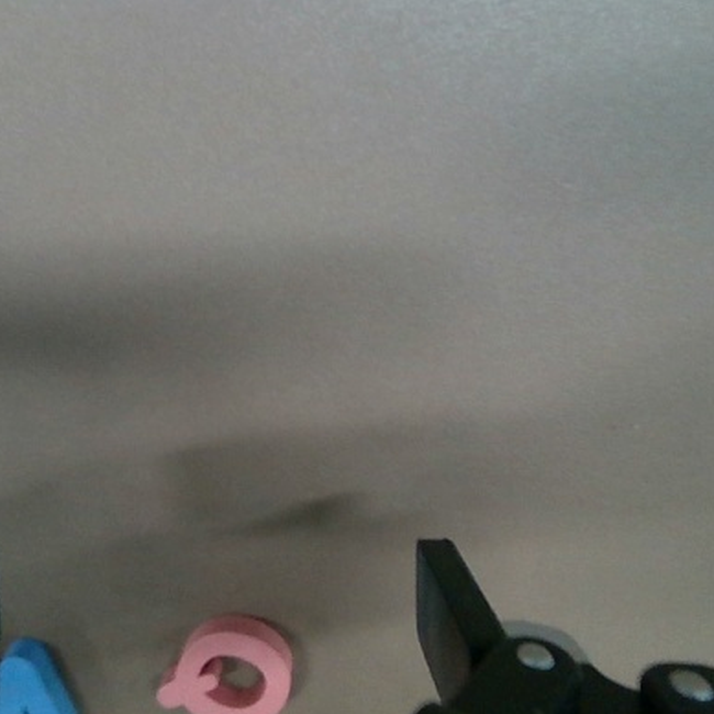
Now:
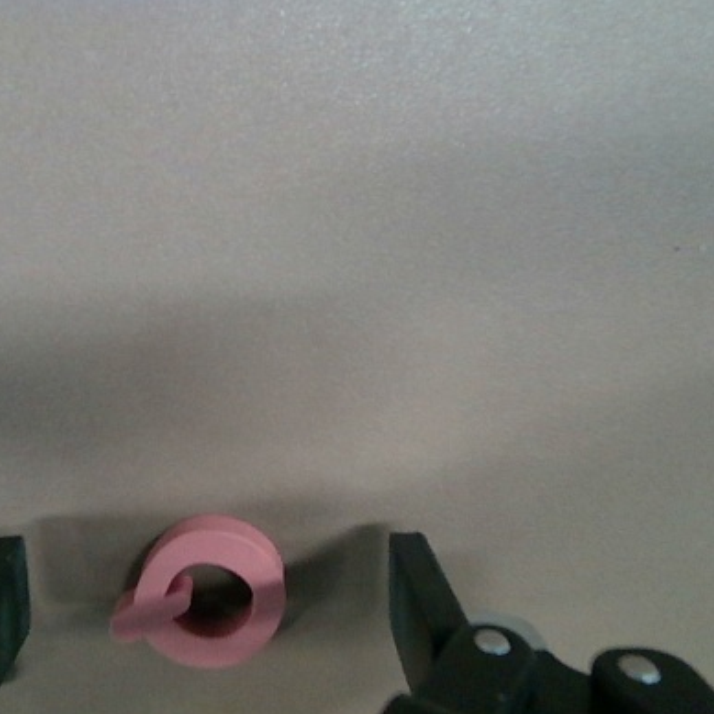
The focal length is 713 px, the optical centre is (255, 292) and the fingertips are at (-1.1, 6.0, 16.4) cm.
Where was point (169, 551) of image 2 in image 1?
[202, 645]
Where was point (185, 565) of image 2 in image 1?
[214, 655]
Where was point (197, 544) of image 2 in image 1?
[223, 640]
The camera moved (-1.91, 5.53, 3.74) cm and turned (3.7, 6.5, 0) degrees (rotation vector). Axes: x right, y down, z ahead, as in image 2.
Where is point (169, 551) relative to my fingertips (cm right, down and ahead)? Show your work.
Same point in image 1: (202, 645)
Lens distortion: small
Without the rotation = (202, 645) rotated by (-3.7, -6.5, 0) degrees = (116, 710)
Shift in y = 710 − 551 = 159 px
Pixels from centre = 710 − 292 = 418 px
Depth = (focal length × move down − pixels from centre × move ahead) / shift = (713 × 5.53 − 418 × 3.74) / 159 = (3942.89 − 1563.32) / 159 = 2379.57 / 159 = 15.0 cm
Right of the camera = (x − centre x) × depth / focal length = (169 − 255) × 15.0 / 713 = -1.8 cm
Down from the camera = (y − centre y) × depth / focal length = (551 − 292) × 15.0 / 713 = 5.4 cm
From the fingertips = (right, down, depth) − fingertips = (-1.8, 5.4, 15.0) − (-1.1, 6.0, 16.4) = (-0.7, -0.6, -1.4) cm
Between the fingers? yes
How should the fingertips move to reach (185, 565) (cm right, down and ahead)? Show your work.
Same point in image 1: (214, 655)
Lens distortion: small
Without the rotation = (214, 655) rotated by (-3.7, -6.5, 0) degrees = (129, 720)
Shift in y = 720 − 565 = 155 px
Pixels from centre = 720 − 292 = 428 px
Depth = (focal length × move down − pixels from centre × move ahead) / shift = (713 × 5.53 − 428 × 3.74) / 155 = (3942.89 − 1600.72) / 155 = 2342.17 / 155 = 15.1 cm
Right of the camera = (x − centre x) × depth / focal length = (185 − 255) × 15.1 / 713 = -1.5 cm
Down from the camera = (y − centre y) × depth / focal length = (565 − 292) × 15.1 / 713 = 5.8 cm
From the fingertips = (right, down, depth) − fingertips = (-1.5, 5.8, 15.1) − (-1.1, 6.0, 16.4) = (-0.4, -0.2, -1.3) cm
Between the fingers? yes
